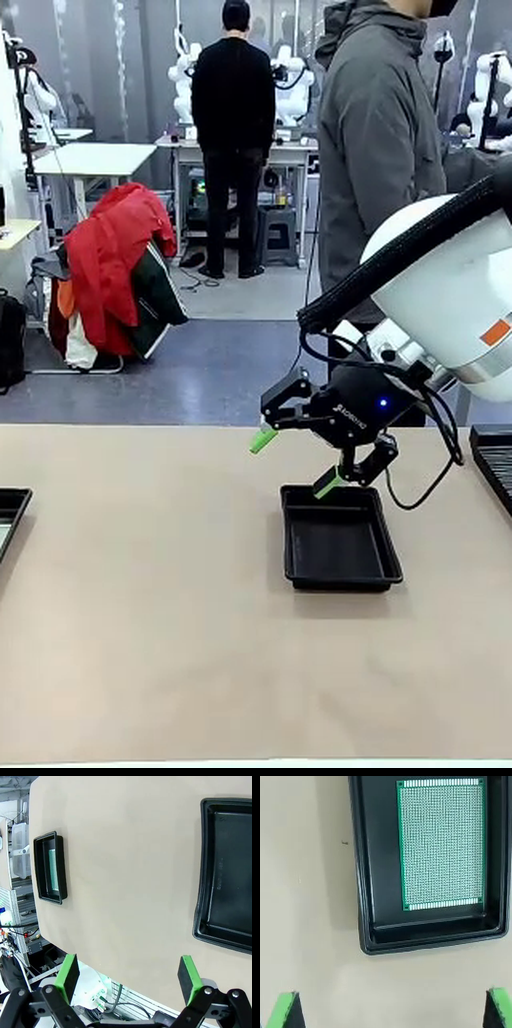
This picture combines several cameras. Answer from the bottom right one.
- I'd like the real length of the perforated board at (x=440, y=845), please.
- Best guess, 11.9cm.
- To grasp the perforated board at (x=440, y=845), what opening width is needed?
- Roughly 8.0cm.
